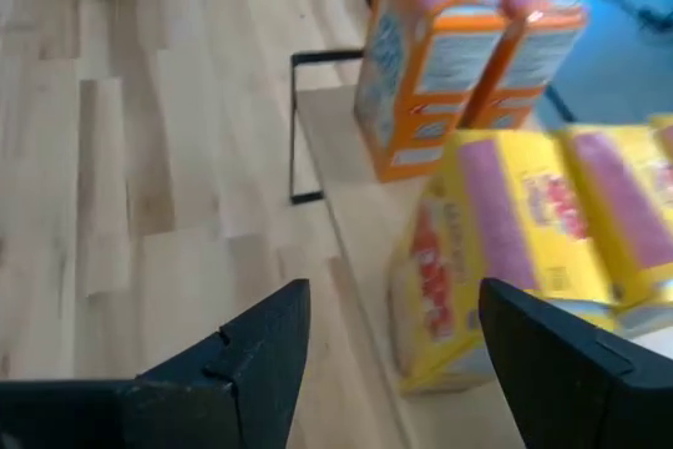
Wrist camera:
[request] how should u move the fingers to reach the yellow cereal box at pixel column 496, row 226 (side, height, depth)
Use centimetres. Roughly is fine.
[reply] 3 centimeters right, 1 centimeter up and 2 centimeters forward, gripper frame.
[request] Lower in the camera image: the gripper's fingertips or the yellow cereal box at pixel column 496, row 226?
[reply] The gripper's fingertips are lower in the camera image.
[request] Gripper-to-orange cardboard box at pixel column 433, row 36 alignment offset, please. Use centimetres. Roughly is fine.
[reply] Translate 2 centimeters right and 7 centimeters up.
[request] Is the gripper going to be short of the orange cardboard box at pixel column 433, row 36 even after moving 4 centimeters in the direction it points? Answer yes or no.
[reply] Yes.
